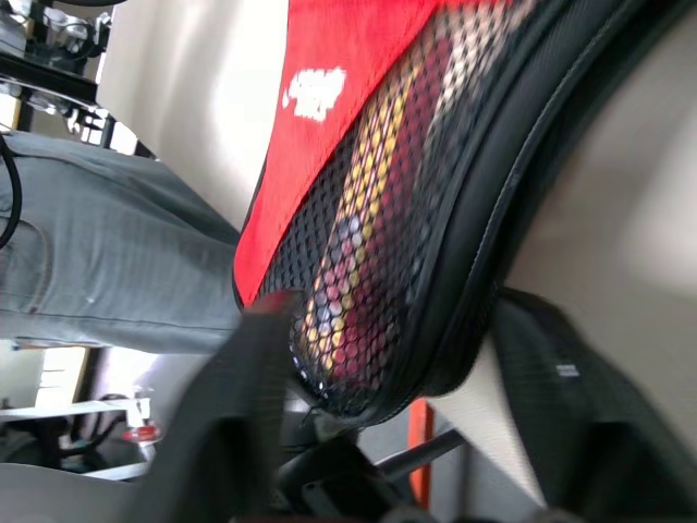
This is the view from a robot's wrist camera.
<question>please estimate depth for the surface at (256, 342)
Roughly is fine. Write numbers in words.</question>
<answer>eight centimetres</answer>
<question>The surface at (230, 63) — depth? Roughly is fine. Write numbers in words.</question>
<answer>twenty-seven centimetres</answer>
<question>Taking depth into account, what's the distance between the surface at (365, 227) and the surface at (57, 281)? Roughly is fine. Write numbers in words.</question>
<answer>forty-five centimetres</answer>
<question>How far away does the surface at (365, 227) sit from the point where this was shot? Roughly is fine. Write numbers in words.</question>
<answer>twelve centimetres</answer>
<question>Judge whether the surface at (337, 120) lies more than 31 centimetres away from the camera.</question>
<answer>no</answer>
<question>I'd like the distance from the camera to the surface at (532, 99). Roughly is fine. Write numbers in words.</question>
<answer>nine centimetres</answer>
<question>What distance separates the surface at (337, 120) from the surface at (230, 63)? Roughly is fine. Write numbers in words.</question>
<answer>sixteen centimetres</answer>
